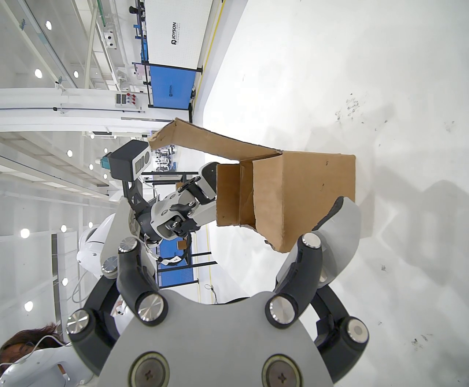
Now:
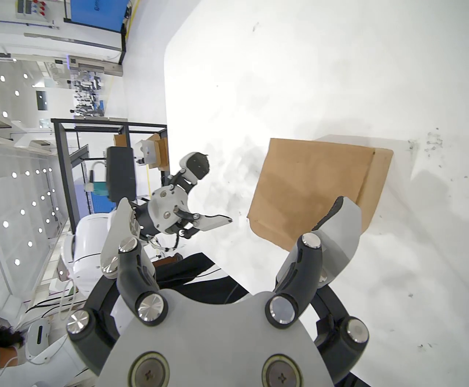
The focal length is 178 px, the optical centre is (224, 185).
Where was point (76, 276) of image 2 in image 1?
hidden
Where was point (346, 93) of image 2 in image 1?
[291, 98]
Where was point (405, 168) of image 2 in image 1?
[337, 136]
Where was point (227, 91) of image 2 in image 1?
[233, 126]
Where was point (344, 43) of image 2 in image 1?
[284, 65]
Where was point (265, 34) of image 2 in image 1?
[247, 79]
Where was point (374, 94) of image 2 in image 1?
[306, 90]
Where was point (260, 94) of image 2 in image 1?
[249, 120]
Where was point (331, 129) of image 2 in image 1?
[288, 128]
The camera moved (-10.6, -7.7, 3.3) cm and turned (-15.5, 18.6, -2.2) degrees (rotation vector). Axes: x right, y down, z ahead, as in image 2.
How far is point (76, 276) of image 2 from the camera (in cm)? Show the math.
Match in image 1: hidden, so can't triangulate
Depth by eye ~ 26.4 cm
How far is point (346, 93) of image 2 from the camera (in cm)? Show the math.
Match in image 1: (291, 98)
Lens distortion: too large to triangulate
Depth by eye ~ 17.6 cm
